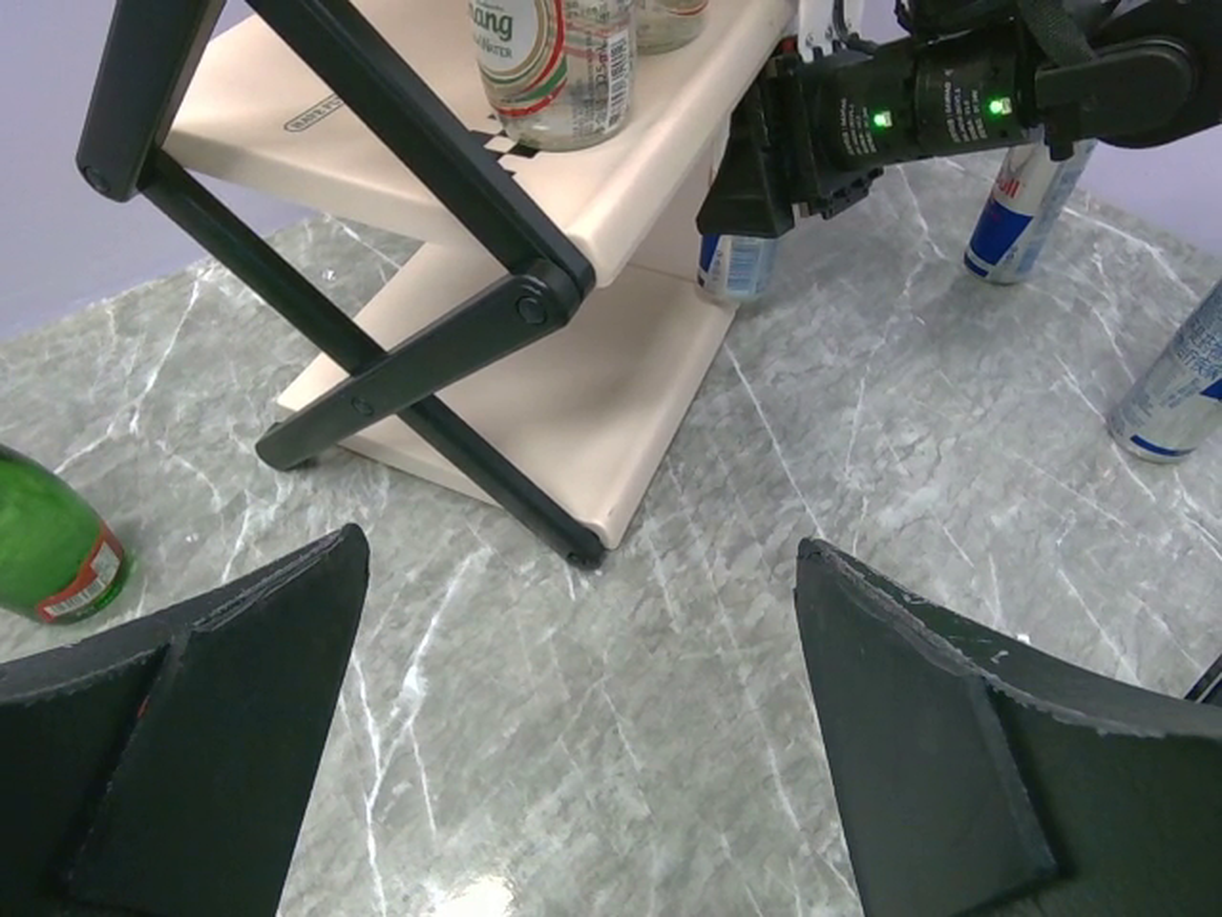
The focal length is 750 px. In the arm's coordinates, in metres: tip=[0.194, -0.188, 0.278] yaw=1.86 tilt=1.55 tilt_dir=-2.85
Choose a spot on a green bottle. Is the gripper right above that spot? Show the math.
Green bottle: at (65, 564)
Where the gripper would land: (593, 846)
Error right in the picture: about -0.289 m
Error up in the picture: about 0.122 m
Picture right, in the arm's axes = (cos(yaw), sin(yaw)) = (cos(1.86), sin(1.86)) = (-0.285, 0.958)
Picture up, in the arm's axes = (-sin(yaw), cos(yaw)) = (-0.958, -0.285)
Move = error right * picture right + error up * picture up = -0.289 * (-0.285, 0.958) + 0.122 * (-0.958, -0.285) = (-0.035, -0.312) m
Target = tip + move = (0.194, -0.188) + (-0.035, -0.312) = (0.159, -0.500) m
Distance to move = sqrt((-0.035)^2 + (-0.312)^2) = 0.314 m
Lined up (within 0.02 m)? 0.314 >= 0.02, so no
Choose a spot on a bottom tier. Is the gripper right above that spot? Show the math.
Bottom tier: at (583, 409)
Where the gripper would land: (593, 846)
Error right in the picture: about -0.014 m
Error up in the picture: about 0.256 m
Picture right, in the arm's axes = (cos(yaw), sin(yaw)) = (cos(1.86), sin(1.86)) = (-0.285, 0.958)
Picture up, in the arm's axes = (-sin(yaw), cos(yaw)) = (-0.958, -0.285)
Move = error right * picture right + error up * picture up = -0.014 * (-0.285, 0.958) + 0.256 * (-0.958, -0.285) = (-0.241, -0.086) m
Target = tip + move = (0.194, -0.188) + (-0.241, -0.086) = (-0.047, -0.274) m
Distance to move = sqrt((-0.241)^2 + (-0.086)^2) = 0.256 m
Lined up (within 0.02 m)? 0.256 >= 0.02, so no
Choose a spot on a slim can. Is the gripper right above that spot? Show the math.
Slim can: at (736, 262)
Where the gripper would land: (593, 846)
Error right in the picture: about 0.087 m
Error up in the picture: about 0.345 m
Picture right, in the arm's axes = (cos(yaw), sin(yaw)) = (cos(1.86), sin(1.86)) = (-0.285, 0.958)
Picture up, in the arm's axes = (-sin(yaw), cos(yaw)) = (-0.958, -0.285)
Move = error right * picture right + error up * picture up = 0.087 * (-0.285, 0.958) + 0.345 * (-0.958, -0.285) = (-0.355, -0.015) m
Target = tip + move = (0.194, -0.188) + (-0.355, -0.015) = (-0.161, -0.203) m
Distance to move = sqrt((-0.355)^2 + (-0.015)^2) = 0.355 m
Lined up (within 0.02 m)? 0.355 >= 0.02, so no
